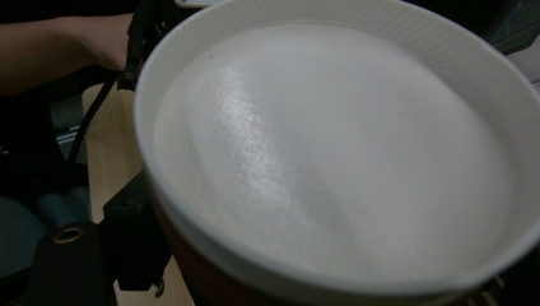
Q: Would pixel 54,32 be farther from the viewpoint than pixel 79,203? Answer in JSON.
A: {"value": false}
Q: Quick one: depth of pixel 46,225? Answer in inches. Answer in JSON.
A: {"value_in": 14.5}
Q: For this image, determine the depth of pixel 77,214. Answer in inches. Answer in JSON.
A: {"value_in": 16.0}
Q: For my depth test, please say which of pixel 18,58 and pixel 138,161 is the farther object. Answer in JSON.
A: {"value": "pixel 138,161"}
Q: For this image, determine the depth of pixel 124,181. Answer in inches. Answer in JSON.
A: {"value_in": 16.1}
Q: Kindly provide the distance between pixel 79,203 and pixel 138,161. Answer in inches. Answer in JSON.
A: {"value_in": 4.3}
